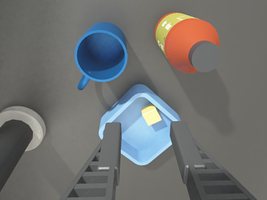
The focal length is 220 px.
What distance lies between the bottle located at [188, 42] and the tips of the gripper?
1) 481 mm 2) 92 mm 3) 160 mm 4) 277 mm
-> 3
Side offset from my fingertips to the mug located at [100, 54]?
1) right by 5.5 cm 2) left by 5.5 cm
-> 2
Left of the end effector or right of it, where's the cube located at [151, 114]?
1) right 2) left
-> 1
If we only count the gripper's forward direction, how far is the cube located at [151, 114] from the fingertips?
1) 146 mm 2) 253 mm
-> 2
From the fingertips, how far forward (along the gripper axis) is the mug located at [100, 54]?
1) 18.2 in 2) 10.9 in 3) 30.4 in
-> 2
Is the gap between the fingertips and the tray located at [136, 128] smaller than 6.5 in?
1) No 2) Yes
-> 1
